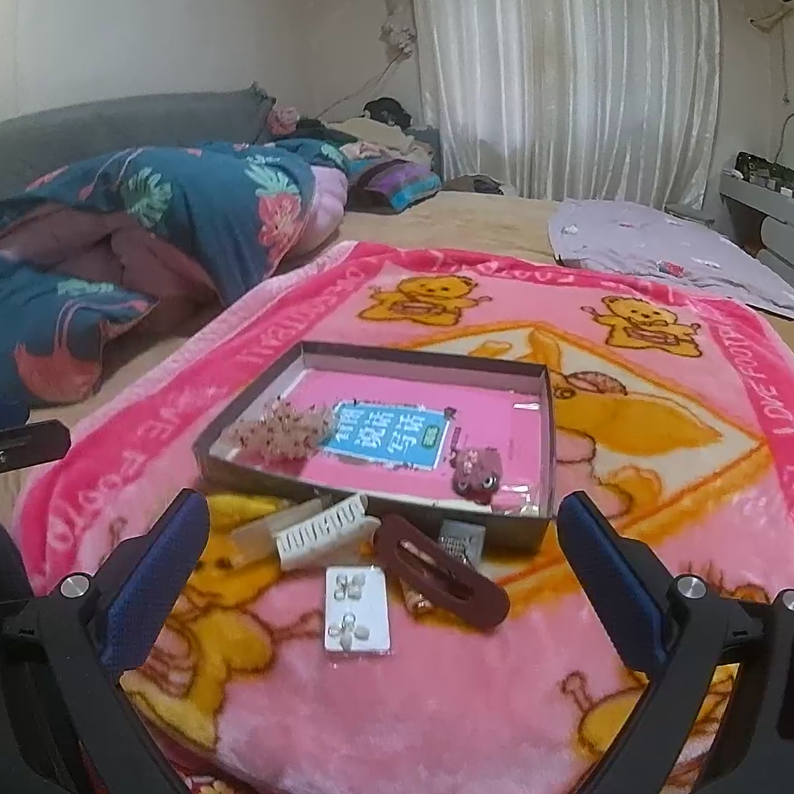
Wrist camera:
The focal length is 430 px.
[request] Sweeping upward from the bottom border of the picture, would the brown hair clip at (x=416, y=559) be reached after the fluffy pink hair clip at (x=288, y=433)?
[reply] No.
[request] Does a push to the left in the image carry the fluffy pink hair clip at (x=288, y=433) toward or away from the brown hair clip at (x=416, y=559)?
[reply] Away from.
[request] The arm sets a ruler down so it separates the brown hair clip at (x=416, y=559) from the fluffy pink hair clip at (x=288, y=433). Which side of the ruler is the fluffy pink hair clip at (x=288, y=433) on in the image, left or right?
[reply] Left.
